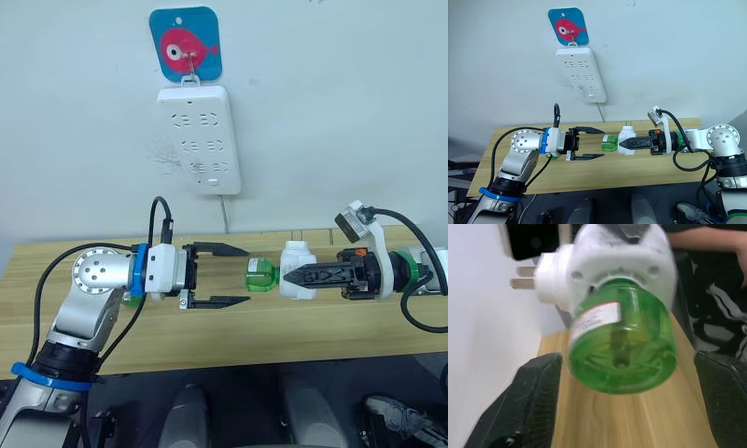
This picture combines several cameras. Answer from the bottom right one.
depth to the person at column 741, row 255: 763 mm
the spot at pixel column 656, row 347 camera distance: 105 mm
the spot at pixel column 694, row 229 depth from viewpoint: 799 mm
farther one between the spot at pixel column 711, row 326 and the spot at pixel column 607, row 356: The spot at pixel column 711, row 326
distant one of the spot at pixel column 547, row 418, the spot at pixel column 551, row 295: The spot at pixel column 551, row 295
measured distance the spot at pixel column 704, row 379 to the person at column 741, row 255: 820 mm
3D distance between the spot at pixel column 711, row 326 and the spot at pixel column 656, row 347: 930 mm
